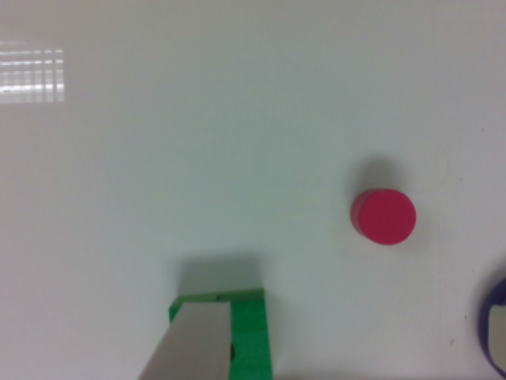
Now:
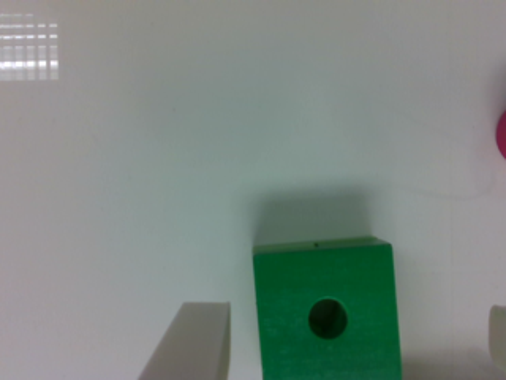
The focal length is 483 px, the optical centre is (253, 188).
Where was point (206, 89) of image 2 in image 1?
[141, 183]
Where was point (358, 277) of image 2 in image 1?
[242, 322]
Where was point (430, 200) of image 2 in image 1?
[304, 261]
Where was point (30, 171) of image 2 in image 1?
[16, 244]
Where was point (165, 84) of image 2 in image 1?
[111, 180]
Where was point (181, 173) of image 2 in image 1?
[123, 244]
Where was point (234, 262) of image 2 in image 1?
[163, 307]
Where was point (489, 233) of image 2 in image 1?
[347, 285]
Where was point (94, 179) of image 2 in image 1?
[61, 249]
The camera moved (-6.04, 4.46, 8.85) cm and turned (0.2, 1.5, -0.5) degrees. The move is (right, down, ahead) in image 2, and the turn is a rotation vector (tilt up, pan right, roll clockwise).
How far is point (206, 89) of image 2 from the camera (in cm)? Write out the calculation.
Same point in image 1: (141, 183)
Lens distortion: small
With the camera's turn undone = (141, 183) rotated by (-0.2, -1.5, 0.5) degrees = (128, 184)
Shift in y = 184 - 89 = 95 px
Pixels from centre = 184 - 188 = -4 px
Depth = (focal length * move down - pixels from centre * move ahead) / shift = (483 * 4.46 - (-4) * 8.85) / 95 = (2154.18 - (-35.4)) / 95 = 2189.58 / 95 = 23.0 cm
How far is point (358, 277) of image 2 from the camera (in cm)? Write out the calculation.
Same point in image 1: (242, 322)
Lens distortion: small
With the camera's turn undone = (242, 322) rotated by (-0.2, -1.5, 0.5) degrees = (228, 324)
Shift in x = 228 - 358 = -130 px
Pixels from centre = 228 - 253 = -25 px
Depth = (focal length * move right - pixels from centre * move ahead) / shift = (483 * (-6.04) - (-25) * 8.85) / (-130) = (-2917.32 - (-221.25)) / (-130) = -2696.07 / (-130) = 20.7 cm
